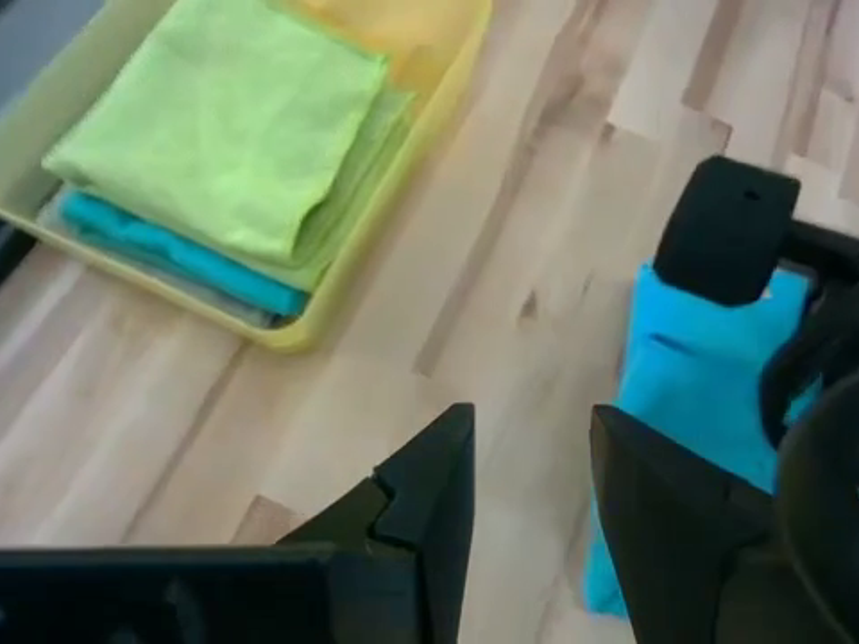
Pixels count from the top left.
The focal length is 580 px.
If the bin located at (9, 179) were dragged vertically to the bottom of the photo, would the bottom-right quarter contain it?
no
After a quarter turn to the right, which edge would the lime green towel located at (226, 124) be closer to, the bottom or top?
top
